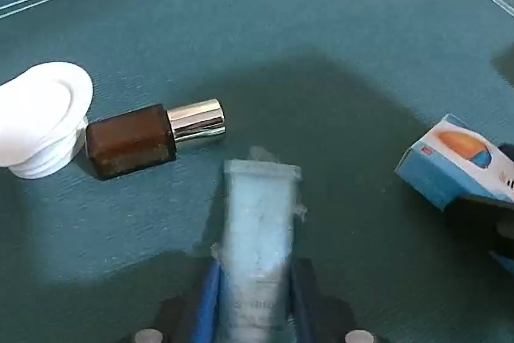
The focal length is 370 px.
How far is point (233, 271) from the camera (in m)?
0.120
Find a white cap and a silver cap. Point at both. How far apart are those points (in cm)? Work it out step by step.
White cap: at (28, 127), depth ~ 14.5 cm
Silver cap: at (197, 122), depth ~ 14.9 cm
Offset in the image plane ~ 8.0 cm
Depth offset = 14.9 - 14.5 = 0.4 cm
Straight-line distance = sqrt(offset in the image plane**2 + depth offset**2) = sqrt(8.0**2 + 0.4**2) = 8.0 cm
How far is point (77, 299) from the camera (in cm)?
12.0
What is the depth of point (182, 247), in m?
0.134
